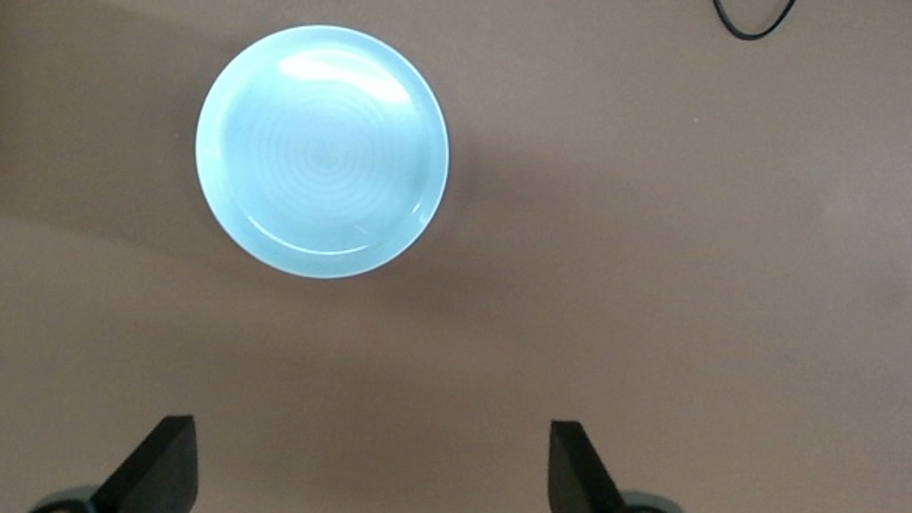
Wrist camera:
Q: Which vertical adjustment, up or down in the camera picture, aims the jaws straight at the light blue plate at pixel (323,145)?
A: Up
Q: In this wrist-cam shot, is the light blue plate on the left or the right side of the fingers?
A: Left
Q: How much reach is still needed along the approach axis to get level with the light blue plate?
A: ~11.9 inches
